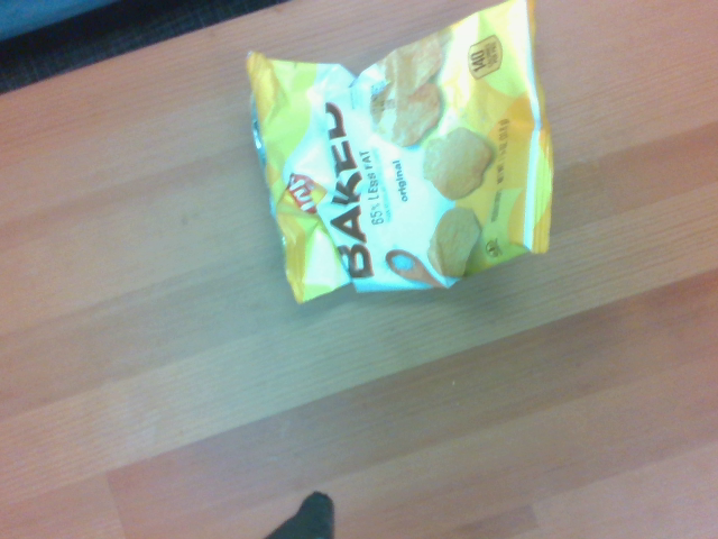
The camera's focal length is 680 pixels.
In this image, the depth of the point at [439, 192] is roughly 36.6 cm.
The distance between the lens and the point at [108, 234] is 38.2 cm.
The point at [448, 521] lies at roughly 37.2 cm from the camera.
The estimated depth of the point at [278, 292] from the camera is 38.0 cm.
